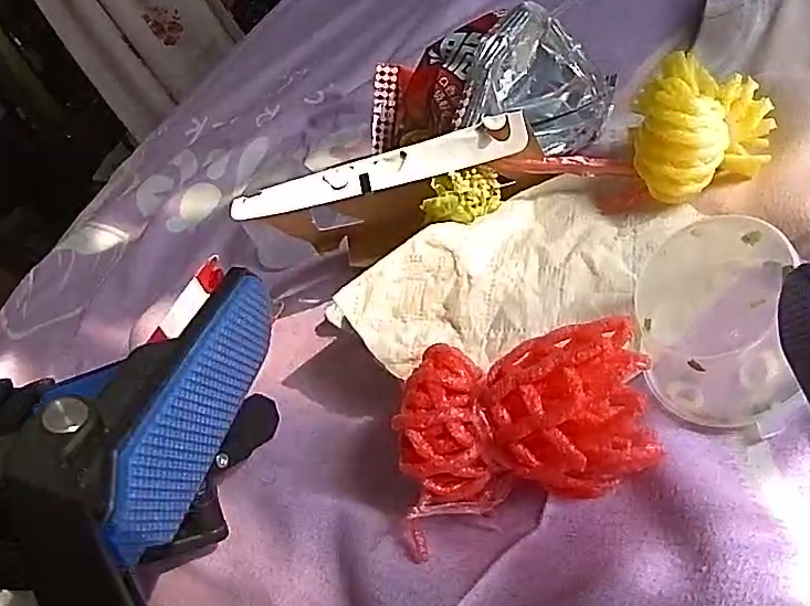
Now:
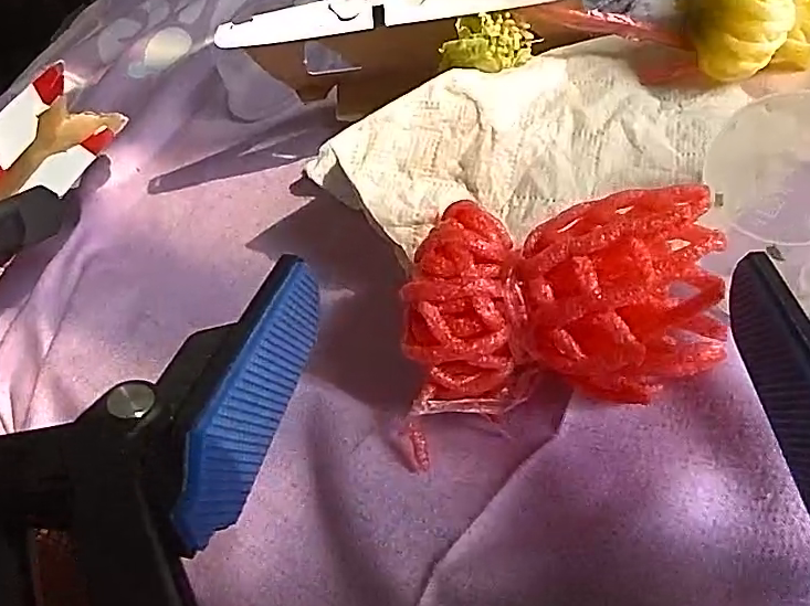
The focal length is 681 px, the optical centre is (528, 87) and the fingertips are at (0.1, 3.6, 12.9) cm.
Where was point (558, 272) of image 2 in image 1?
[511, 399]
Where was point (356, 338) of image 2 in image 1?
[370, 458]
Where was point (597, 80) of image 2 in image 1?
[560, 216]
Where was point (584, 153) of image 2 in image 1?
[549, 286]
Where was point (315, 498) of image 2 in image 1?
[344, 591]
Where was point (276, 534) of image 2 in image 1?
out of view
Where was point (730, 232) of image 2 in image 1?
[655, 353]
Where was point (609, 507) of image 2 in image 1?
[573, 583]
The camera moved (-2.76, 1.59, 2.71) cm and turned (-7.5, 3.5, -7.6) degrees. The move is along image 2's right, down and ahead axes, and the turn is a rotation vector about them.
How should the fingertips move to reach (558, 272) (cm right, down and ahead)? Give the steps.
Same point in image 1: (511, 399)
Lens distortion: noticeable, but triangulation still works here
Without the rotation = (511, 399) rotated by (7.5, -3.5, 7.6) degrees = (438, 291)
Disparity in x = 438 − 558 = -120 px
Pixels from centre = 438 − 528 = -90 px
Depth = (focal length × move right − pixels from centre × move ahead) / disparity = (681 × (-2.76) − (-90) × 2.71) / (-120) = (-1879.56 − (-243.9)) / (-120) = -1635.66 / (-120) = 13.6 cm
Right of the camera = (x − centre x) × depth / focal length = (558 − 528) × 13.6 / 681 = 0.6 cm
Down from the camera = (y − centre y) × depth / focal length = (272 − 87) × 13.6 / 681 = 3.7 cm
Offset = (right, down, depth) − fingertips = (0.6, 3.7, 13.6) − (0.1, 3.6, 12.9) = (0.5, 0.1, 0.7) cm
Is that point where the fingertips would close? maybe
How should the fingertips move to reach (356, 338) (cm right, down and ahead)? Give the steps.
Same point in image 1: (370, 458)
Lens distortion: too large to triangulate
Depth by eye ≈ 17.5 cm
Right of the camera ≈ -4.8 cm
Down from the camera ≈ 6.9 cm
Offset = (right, down, depth) − fingertips = (-4.8, 6.9, 17.5) − (0.1, 3.6, 12.9) = (-4.9, 3.3, 4.6) cm
Is that point where the fingertips would close? no
